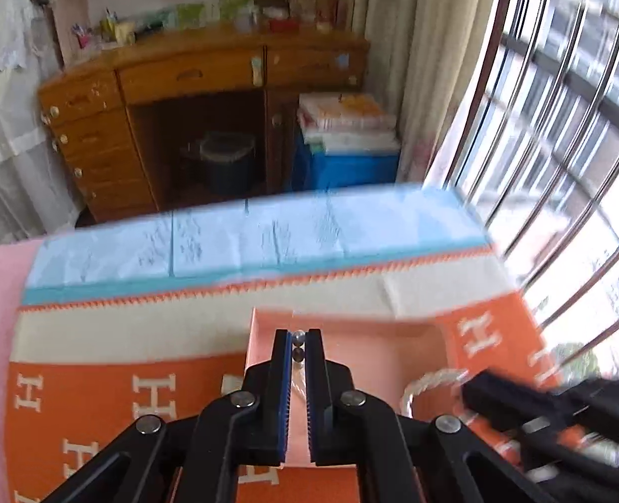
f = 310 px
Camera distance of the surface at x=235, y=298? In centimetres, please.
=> 31.8
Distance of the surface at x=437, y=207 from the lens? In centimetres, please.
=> 43.5
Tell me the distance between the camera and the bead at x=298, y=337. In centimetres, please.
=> 12.3
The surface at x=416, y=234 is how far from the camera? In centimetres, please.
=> 39.5
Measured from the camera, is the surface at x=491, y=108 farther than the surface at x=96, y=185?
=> no
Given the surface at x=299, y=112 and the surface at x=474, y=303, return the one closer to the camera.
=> surface at x=474, y=303
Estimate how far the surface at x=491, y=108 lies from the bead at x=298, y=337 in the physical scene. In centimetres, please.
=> 91.6
